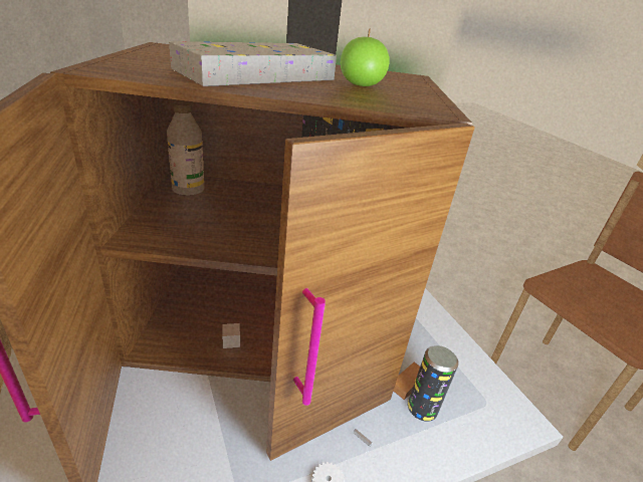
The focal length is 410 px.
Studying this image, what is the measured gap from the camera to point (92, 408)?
1.808ft

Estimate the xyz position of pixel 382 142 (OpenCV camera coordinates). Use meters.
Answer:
(0.060, -0.097, 0.402)

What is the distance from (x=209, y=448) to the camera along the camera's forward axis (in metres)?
0.619

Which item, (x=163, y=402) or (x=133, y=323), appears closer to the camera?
(x=163, y=402)

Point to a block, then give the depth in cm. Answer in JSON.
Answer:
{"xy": [406, 381], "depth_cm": 74.0}

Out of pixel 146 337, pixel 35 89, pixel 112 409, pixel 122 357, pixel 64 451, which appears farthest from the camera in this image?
pixel 146 337

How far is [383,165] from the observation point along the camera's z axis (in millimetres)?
419

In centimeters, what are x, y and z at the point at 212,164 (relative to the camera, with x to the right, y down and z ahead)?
(-21.8, -15.3, 81.8)

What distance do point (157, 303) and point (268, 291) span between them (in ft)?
0.763

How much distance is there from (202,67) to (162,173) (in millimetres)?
366

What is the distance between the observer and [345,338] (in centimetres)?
54.6

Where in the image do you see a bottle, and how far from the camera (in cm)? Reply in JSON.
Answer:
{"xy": [185, 151], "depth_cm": 71.2}

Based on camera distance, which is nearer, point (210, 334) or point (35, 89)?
point (35, 89)

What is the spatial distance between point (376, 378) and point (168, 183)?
523mm

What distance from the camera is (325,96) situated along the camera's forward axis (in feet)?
1.657

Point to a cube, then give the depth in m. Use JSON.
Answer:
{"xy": [231, 335], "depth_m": 0.753}

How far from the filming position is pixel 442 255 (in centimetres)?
245.5

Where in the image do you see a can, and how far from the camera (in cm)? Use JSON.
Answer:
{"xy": [432, 383], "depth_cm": 64.4}

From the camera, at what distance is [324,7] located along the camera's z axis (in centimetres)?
204.7

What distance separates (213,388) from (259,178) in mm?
405

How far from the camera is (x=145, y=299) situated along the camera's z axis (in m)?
0.776
